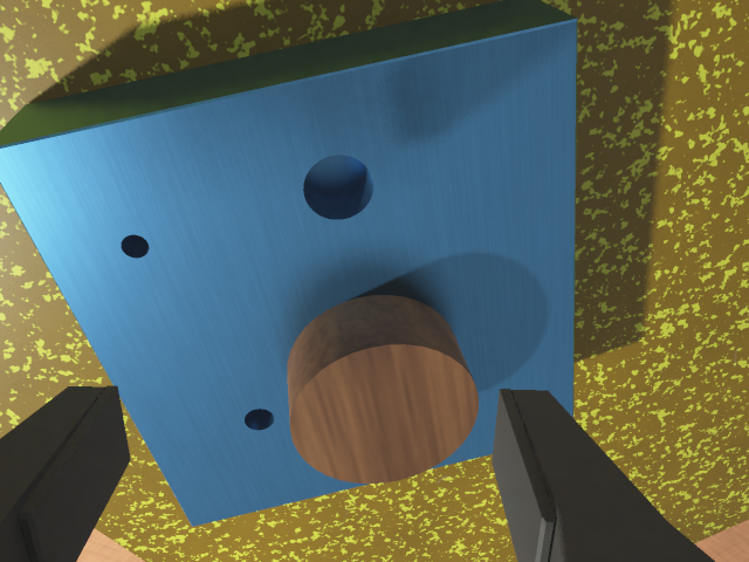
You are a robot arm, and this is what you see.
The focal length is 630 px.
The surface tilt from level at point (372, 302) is 90°.
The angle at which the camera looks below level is 56°.
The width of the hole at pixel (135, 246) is 0.006 metres.
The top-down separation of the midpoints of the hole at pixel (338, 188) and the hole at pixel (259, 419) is 0.078 metres.
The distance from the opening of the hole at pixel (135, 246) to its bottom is 0.009 metres.
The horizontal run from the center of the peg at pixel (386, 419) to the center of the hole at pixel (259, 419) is 0.038 metres.
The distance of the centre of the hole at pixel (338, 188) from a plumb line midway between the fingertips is 0.019 metres.
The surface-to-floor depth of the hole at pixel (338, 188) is 0.014 metres.
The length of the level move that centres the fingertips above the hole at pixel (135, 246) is 0.038 metres.
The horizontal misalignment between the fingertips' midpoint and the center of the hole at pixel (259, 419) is 0.060 metres.
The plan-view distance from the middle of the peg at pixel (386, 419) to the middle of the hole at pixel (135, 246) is 0.074 metres.
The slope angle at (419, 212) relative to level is 0°.
